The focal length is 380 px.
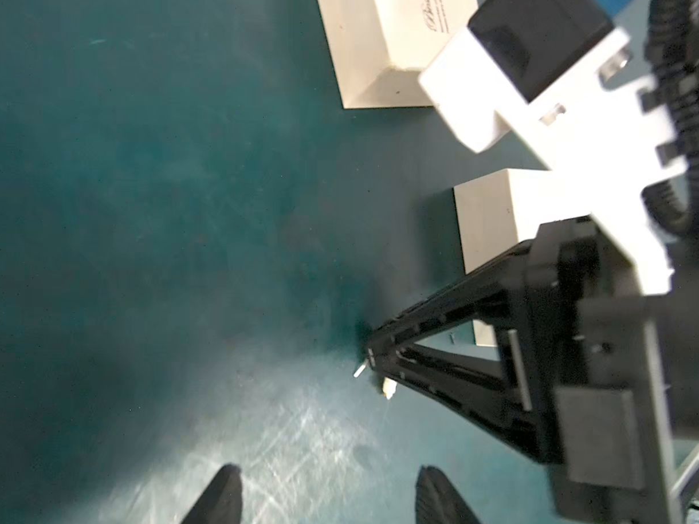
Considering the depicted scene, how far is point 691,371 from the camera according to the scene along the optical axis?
0.105 metres

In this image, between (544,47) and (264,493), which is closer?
(544,47)

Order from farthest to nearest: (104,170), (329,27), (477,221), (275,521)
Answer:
(477,221) → (329,27) → (275,521) → (104,170)

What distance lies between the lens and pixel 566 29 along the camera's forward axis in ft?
0.352

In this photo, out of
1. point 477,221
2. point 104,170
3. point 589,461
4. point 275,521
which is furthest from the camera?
point 477,221

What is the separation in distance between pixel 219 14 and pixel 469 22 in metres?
0.101

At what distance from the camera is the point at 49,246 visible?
115mm

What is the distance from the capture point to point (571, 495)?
11.2cm

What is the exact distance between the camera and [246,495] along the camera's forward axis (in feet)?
0.464

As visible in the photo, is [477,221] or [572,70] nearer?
[572,70]

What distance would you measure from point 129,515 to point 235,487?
0.197ft

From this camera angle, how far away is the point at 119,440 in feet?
0.393

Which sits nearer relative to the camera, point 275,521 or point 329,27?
point 275,521

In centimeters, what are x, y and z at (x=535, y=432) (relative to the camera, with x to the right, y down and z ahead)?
(6.3, 5.4, 13.3)

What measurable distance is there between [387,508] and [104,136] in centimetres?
18.6

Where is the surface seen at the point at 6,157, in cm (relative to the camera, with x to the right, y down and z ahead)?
(-10.3, -2.9, 11.1)

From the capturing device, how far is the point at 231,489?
0.277 ft

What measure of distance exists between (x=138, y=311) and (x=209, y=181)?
0.052 m

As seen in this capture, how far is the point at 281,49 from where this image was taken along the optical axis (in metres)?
0.173

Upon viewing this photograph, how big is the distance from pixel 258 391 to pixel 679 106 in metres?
0.157

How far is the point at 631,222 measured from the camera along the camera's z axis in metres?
0.107

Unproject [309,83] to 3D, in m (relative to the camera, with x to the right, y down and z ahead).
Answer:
(-0.019, -0.077, 0.180)

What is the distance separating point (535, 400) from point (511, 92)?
8.9cm
